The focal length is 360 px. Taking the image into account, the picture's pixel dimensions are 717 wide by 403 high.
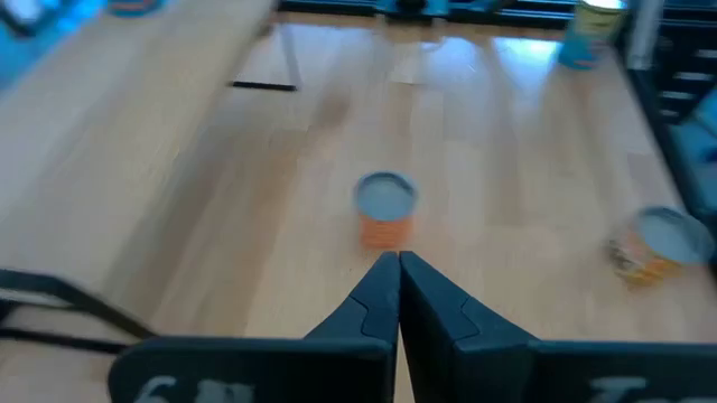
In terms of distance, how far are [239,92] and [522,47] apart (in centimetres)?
48.5

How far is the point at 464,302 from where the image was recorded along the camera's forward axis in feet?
0.237

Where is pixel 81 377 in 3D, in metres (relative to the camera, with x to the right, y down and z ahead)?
(-0.257, 0.159, 0.329)

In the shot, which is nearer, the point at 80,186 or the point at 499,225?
the point at 80,186

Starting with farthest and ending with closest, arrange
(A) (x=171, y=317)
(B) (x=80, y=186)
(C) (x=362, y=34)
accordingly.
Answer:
(C) (x=362, y=34)
(A) (x=171, y=317)
(B) (x=80, y=186)

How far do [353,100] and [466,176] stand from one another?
0.686 ft

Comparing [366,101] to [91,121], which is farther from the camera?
[366,101]

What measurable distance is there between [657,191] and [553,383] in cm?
54.1

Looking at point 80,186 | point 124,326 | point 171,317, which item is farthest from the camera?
point 171,317

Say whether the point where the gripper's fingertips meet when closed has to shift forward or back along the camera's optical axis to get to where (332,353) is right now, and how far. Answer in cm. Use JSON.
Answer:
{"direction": "back", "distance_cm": 7.4}

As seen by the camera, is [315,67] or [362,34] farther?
[362,34]

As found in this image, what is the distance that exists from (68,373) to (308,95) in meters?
0.435

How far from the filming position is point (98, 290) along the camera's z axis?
8.62 inches

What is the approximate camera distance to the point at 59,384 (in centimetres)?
32.6

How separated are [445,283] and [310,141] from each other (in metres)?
0.439

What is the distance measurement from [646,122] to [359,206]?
1.496 ft

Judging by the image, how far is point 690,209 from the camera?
429 mm

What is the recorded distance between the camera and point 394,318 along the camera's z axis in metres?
0.066

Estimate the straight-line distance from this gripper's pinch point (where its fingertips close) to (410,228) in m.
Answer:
0.311

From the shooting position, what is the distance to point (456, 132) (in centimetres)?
50.8

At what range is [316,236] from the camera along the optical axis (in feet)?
1.362

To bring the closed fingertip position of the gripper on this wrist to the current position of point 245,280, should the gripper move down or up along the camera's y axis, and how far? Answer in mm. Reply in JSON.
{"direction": "down", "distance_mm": 62}

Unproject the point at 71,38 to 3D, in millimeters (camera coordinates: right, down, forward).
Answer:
(-308, -176, 380)

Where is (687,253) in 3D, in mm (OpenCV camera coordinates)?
(307, 46, 338)

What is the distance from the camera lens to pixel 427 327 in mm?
73

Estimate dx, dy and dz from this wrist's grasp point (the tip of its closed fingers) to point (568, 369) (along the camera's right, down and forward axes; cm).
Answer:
(1.0, -0.3, -7.4)

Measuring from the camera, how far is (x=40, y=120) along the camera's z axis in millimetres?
307
